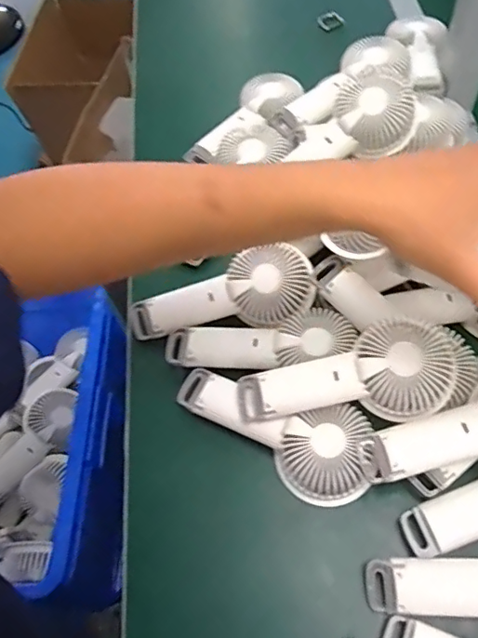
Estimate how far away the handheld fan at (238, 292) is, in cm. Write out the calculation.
Endpoints: (129, 311), (315, 286)
True span ≈ 18.5 cm
Apparent span = √((315 - 129)² + (311 - 286)²) = 188 px
Focal length ≈ 520 px
Distance from the camera = focal length × true span / apparent span = 520 × 18.5 / 188 = 51.2 cm
